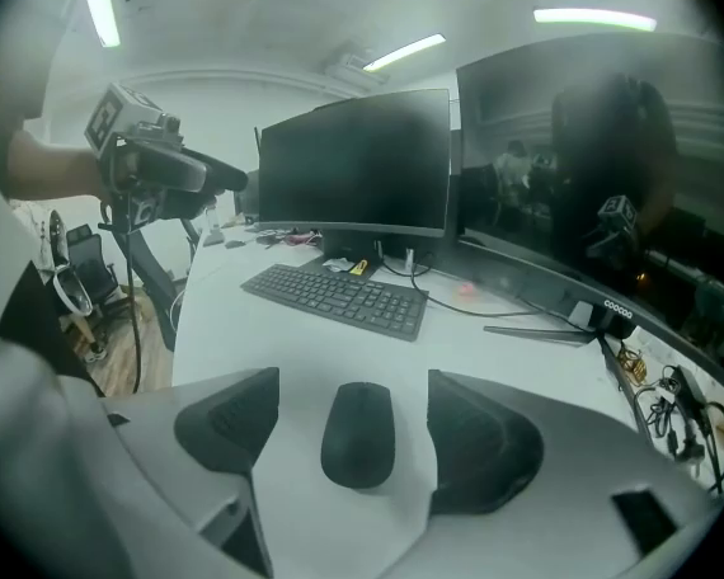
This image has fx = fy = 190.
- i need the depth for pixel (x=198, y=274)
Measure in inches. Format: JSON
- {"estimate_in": 20.8}
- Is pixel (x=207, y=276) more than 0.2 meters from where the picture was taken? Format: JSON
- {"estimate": true}
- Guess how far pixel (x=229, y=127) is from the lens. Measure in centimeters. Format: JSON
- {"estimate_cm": 181.4}
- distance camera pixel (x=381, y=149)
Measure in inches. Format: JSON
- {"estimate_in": 13.9}
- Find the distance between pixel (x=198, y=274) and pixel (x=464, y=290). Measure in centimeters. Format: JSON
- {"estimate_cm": 79.3}
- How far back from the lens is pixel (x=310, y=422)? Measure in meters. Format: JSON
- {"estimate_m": 0.175}
